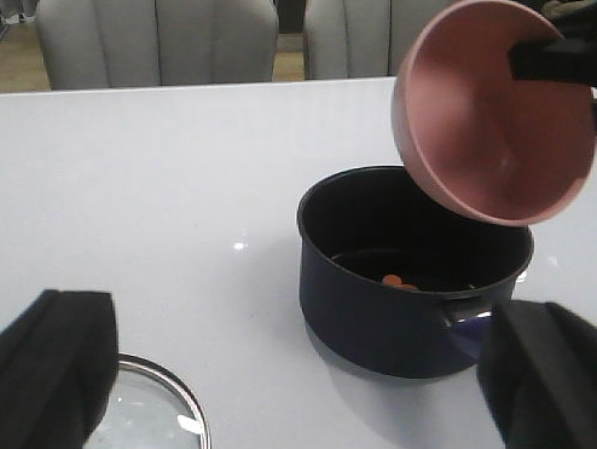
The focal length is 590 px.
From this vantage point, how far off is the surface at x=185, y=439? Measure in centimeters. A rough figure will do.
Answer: Close to 38 centimeters.
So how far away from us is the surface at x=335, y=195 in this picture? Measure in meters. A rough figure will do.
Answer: Roughly 0.50 meters from the viewpoint.
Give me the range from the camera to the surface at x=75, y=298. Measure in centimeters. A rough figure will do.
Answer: Roughly 10 centimeters from the viewpoint.
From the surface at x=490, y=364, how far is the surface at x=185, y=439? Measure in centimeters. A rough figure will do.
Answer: ~32 centimeters
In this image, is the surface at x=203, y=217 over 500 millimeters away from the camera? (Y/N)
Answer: Y
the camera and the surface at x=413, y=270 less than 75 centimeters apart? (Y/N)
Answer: Y
